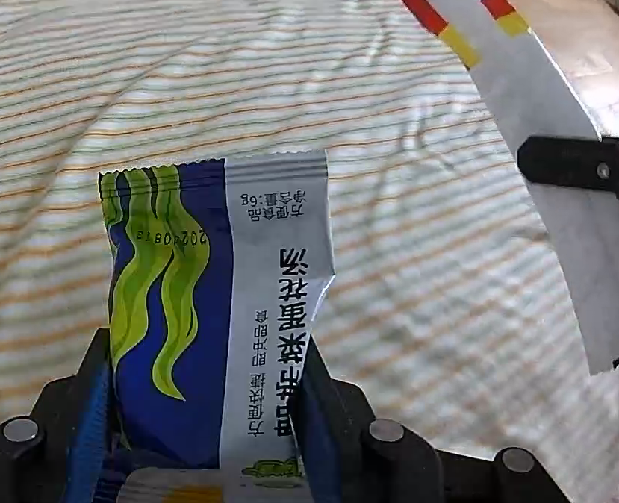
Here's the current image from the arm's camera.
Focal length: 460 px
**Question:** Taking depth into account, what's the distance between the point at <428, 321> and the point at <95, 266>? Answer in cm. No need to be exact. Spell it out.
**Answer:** Fifteen centimetres.

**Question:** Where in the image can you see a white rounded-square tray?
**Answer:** Not visible.

